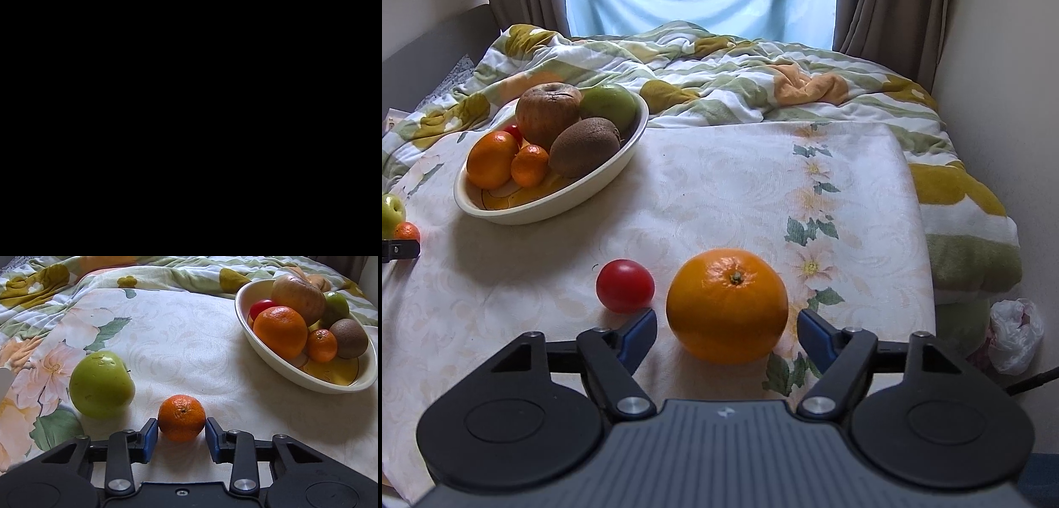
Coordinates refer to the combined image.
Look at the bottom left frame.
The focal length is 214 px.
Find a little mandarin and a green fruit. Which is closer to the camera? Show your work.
Little mandarin: pixel (181, 418), depth ~ 13.6 cm
Green fruit: pixel (336, 309), depth ~ 21.2 cm
Comparison: 13.6 < 21.2
Closer: little mandarin
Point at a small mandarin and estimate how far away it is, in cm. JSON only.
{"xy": [322, 345], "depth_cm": 18.4}
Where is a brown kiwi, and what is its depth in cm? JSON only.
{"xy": [349, 338], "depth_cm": 18.5}
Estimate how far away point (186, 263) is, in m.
0.70
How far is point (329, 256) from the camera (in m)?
0.95
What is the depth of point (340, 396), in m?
0.18
